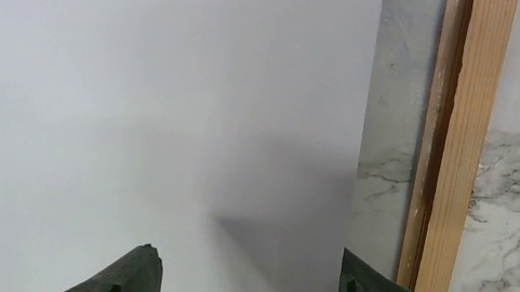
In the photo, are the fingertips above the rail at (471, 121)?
no
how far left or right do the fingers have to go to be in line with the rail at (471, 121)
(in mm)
right by 89 mm
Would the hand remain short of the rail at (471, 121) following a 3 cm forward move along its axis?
yes
